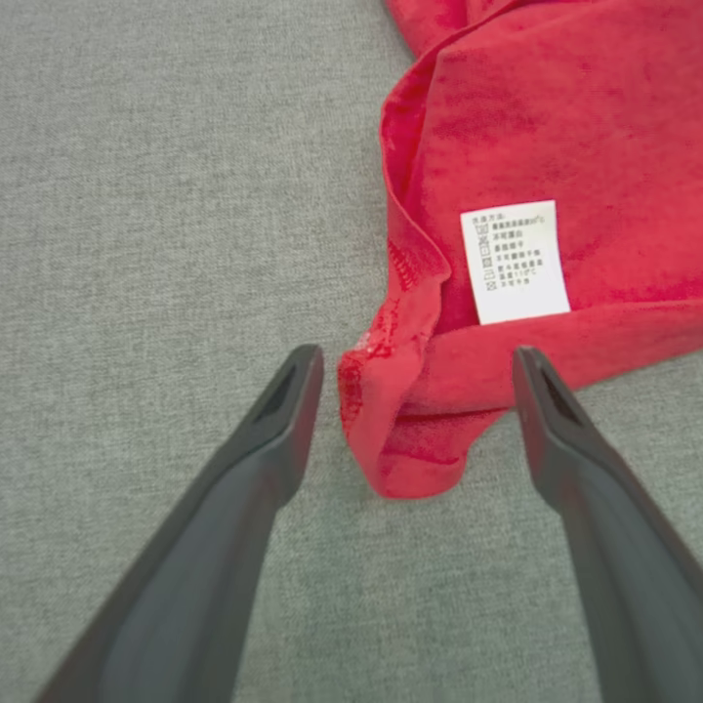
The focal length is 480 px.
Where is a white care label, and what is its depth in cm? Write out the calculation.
Location: (515, 261)
Endpoints: (507, 206), (523, 318)
Apparent size = √((523 − 507)² + (318 − 206)²) = 113 px
True size ≈ 3.2 cm
Depth = focal length × true size ÷ apparent size = 480 × 3.2 ÷ 113 = 13.6 cm
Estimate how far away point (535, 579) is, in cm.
13.2
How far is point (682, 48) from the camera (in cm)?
14.0
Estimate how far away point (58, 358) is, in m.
0.141
